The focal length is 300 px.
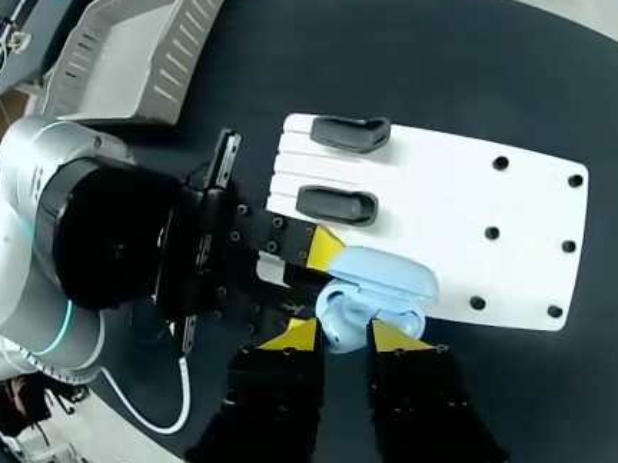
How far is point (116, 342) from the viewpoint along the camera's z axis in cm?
37.4

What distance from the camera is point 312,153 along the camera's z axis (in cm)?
26.7

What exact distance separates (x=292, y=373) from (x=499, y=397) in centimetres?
26.3

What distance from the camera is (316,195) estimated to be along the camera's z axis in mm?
237

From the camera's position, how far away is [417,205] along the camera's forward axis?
0.785 ft

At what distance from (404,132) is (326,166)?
0.07 m

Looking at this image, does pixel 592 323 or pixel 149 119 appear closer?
pixel 592 323

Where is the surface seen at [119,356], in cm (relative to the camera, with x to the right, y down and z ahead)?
(-29.9, 19.8, 37.4)

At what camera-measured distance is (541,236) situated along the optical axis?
205 millimetres

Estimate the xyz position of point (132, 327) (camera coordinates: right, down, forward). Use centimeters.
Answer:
(-25.1, 13.8, 35.8)

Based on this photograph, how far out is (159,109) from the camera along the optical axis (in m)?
0.29

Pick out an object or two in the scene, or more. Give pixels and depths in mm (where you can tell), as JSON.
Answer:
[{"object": "case", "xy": [388, 273], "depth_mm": 115}, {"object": "earbud", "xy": [339, 317]}]

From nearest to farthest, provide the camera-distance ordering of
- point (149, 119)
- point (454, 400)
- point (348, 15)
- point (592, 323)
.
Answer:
point (454, 400) → point (592, 323) → point (348, 15) → point (149, 119)

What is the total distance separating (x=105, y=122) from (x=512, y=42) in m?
0.52

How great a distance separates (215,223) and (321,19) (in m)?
0.27

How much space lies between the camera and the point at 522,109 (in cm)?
21.3

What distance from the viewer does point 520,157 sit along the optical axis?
0.21 m

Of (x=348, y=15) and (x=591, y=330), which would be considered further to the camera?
(x=348, y=15)
